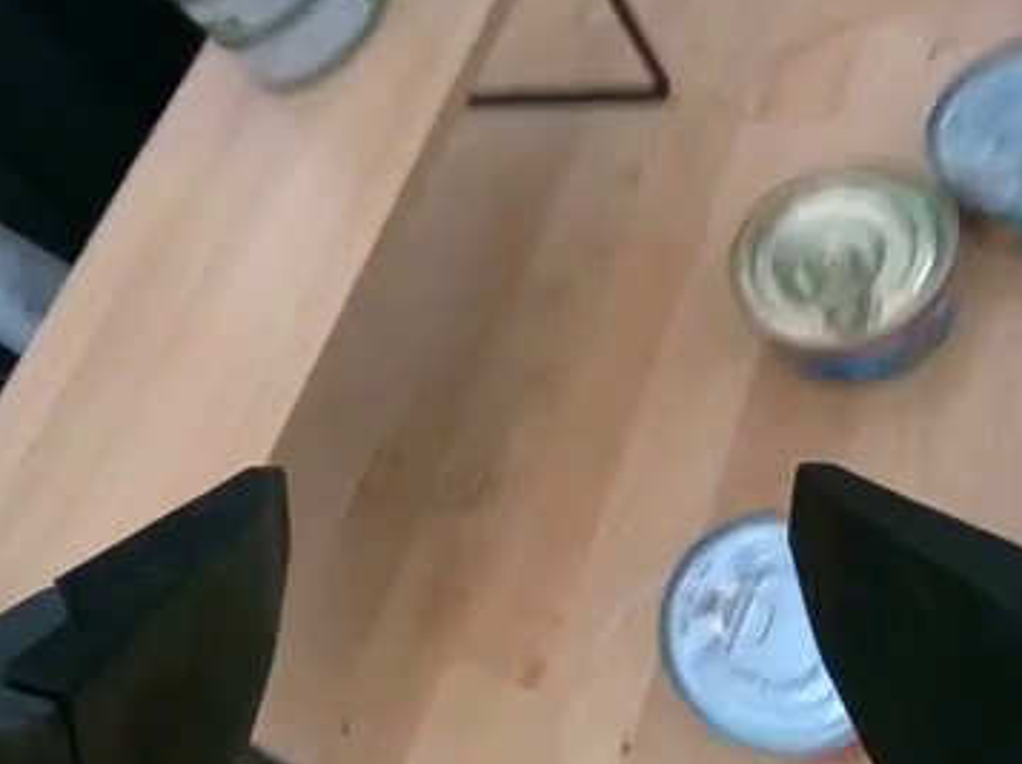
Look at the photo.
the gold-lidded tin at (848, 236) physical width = 8.2 centimetres
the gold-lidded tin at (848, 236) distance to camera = 37.5 centimetres
